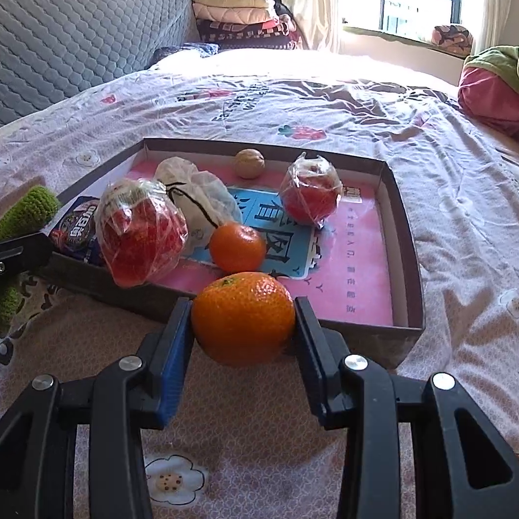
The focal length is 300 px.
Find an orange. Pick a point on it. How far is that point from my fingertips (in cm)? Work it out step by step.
Where the fingertips would meet: pixel (246, 311), depth ≈ 12.9 cm
Orange: pixel (243, 315), depth ≈ 9.7 cm
Ahead = object depth − fingertip depth = 9.7 − 12.9 = -3.2 cm
Right of the fingertips ≈ -0.1 cm
Down from the fingertips ≈ -0.8 cm
Total distance = √(ahead² + right² + down²) = √((-3.2)² + (-0.1)² + (-0.8)²) = 3.3 cm
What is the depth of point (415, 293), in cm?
15.3
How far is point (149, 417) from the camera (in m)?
0.062
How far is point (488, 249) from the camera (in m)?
0.222
